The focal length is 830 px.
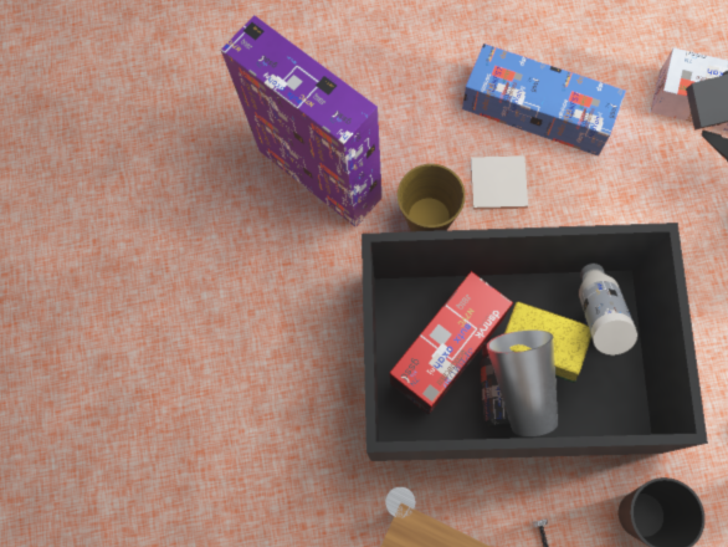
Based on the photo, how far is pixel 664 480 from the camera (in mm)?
981

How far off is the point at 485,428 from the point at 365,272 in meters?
0.281

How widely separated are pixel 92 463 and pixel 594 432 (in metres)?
0.668

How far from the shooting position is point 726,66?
1167 millimetres

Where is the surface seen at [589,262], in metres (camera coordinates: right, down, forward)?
(0.302, -0.014, 1.117)

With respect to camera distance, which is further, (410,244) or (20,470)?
(20,470)

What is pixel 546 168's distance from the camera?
1.207 meters

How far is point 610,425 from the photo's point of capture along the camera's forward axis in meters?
1.101

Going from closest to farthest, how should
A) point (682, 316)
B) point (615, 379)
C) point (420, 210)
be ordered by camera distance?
point (682, 316) < point (615, 379) < point (420, 210)

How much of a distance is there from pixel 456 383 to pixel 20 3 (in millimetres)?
905

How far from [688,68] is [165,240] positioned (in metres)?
0.779

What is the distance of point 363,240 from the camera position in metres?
1.009

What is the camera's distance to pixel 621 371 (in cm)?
112.0

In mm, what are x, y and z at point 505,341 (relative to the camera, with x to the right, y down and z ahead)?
(171, 82, 1012)

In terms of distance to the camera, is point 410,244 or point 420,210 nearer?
point 410,244

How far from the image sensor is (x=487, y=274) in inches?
45.59

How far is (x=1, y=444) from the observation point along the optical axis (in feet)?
3.702

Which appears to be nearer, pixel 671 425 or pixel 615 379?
pixel 671 425

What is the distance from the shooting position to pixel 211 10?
130.2cm

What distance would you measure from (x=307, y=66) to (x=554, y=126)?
40.5cm

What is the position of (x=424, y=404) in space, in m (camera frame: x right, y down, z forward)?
(0.076, 0.166, 1.055)

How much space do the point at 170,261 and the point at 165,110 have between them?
0.789ft

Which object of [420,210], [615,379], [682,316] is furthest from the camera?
[420,210]
